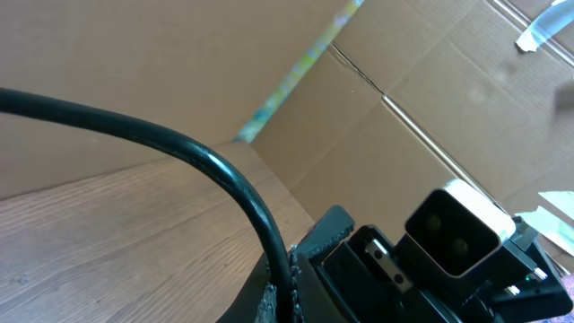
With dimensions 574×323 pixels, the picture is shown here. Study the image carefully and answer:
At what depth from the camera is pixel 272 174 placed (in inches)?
38.96

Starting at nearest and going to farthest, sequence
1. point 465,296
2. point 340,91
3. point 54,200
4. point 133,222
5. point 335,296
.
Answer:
1. point 465,296
2. point 335,296
3. point 54,200
4. point 133,222
5. point 340,91

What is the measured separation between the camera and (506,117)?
2.190ft

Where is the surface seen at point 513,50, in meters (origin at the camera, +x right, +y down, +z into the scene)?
(0.500, -0.246, 0.640)

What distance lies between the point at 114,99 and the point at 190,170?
0.325 m

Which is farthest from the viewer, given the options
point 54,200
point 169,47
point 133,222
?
point 133,222

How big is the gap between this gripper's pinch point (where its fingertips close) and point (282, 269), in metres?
0.024

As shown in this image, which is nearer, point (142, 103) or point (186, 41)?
point (186, 41)

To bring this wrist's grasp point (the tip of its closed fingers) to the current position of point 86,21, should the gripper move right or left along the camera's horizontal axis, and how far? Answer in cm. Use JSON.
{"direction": "left", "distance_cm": 24.4}

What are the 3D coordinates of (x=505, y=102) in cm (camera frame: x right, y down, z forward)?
(50.0, -13.6, 66.3)

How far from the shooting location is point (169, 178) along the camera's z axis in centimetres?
71.1

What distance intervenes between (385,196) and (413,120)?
0.227 metres

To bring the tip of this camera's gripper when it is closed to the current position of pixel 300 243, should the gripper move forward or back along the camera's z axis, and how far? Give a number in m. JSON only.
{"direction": "forward", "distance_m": 0.076}

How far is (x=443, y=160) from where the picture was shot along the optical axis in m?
0.750

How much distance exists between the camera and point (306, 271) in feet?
0.250

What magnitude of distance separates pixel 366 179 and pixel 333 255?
667 mm

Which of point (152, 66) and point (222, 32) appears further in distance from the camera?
point (222, 32)

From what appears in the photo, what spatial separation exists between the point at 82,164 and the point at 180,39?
0.301 meters

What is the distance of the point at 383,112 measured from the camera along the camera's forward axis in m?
0.798

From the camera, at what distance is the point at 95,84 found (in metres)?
0.425

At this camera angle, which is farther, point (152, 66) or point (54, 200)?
point (54, 200)

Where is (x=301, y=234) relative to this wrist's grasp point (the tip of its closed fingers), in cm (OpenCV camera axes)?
(4.3, 18.6, 78.8)

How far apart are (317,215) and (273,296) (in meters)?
0.908

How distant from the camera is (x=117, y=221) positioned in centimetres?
56.2

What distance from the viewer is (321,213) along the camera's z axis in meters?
0.952

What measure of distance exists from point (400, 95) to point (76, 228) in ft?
2.542

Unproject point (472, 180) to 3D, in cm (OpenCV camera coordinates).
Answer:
(46.4, 4.8, 72.9)
